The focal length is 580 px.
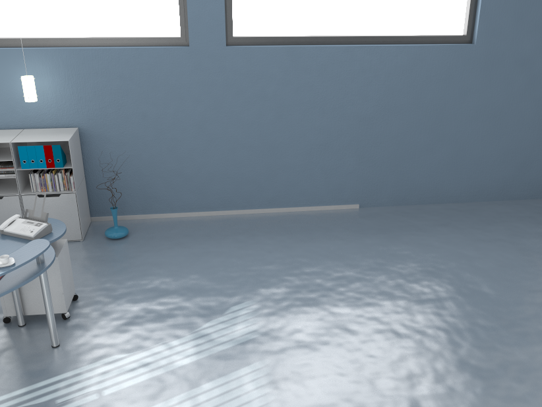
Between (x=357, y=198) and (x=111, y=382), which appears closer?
(x=111, y=382)

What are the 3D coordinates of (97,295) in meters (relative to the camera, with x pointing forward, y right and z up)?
(5.46, -1.60, -0.85)

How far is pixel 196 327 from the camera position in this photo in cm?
496

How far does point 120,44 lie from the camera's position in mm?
6449

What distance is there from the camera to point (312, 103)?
6.83 m

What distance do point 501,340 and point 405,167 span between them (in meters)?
3.00

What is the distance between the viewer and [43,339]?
4.83 meters

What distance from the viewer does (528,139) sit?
288 inches

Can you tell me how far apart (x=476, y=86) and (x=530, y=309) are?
9.79 feet

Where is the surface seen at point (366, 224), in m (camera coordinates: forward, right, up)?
(6.92, 1.14, -0.25)

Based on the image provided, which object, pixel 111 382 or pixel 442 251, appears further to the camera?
pixel 442 251

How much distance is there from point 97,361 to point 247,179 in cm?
314

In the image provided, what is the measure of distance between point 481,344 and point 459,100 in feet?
11.1

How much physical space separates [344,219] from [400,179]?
94 cm

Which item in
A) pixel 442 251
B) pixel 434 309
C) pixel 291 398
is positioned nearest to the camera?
pixel 291 398

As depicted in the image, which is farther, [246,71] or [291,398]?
[246,71]

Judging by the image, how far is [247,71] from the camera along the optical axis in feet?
21.7

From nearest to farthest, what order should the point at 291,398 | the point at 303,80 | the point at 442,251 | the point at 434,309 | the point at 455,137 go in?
the point at 291,398, the point at 434,309, the point at 442,251, the point at 303,80, the point at 455,137

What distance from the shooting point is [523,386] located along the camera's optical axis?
4207 millimetres

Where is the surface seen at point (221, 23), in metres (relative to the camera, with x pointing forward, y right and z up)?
(6.39, -0.53, 1.95)

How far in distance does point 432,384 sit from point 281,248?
2514mm

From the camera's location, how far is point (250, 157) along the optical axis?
22.9 feet

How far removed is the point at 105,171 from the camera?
6.86 meters
